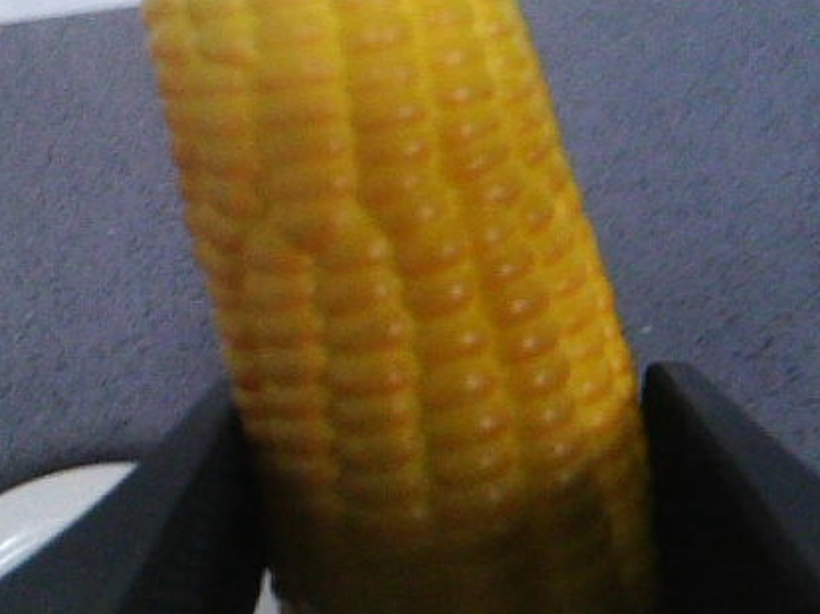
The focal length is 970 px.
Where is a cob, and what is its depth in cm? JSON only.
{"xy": [379, 254], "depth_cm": 9.1}
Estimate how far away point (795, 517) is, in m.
0.082
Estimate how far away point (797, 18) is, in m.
0.544
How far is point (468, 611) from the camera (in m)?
0.097
